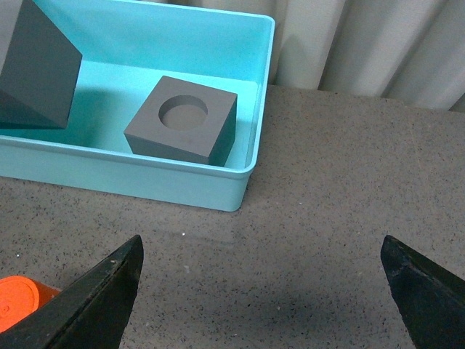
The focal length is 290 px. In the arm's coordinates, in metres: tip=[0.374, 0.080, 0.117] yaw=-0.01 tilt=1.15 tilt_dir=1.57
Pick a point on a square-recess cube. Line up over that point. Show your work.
Square-recess cube: at (39, 59)
Spot straight below the gripper: (240, 332)
Offset right in the image: about -0.201 m
Offset up in the image: about 0.215 m
Image right, in the arm's axes = (cos(yaw), sin(yaw)) = (cos(-0.01), sin(-0.01)) = (1.000, -0.010)
Image up, in the arm's axes = (-sin(yaw), cos(yaw)) = (0.010, 1.000)
Move = offset right * image right + offset up * image up = -0.201 * (1.000, -0.010) + 0.215 * (0.010, 1.000) = (-0.199, 0.217) m
Target = tip + move = (0.374, 0.080) + (-0.199, 0.217) = (0.175, 0.297) m
Length of the move = sqrt((-0.199)^2 + 0.217^2) = 0.294 m
Lined up before moving (within 0.02 m)? 0.294 >= 0.02, so no
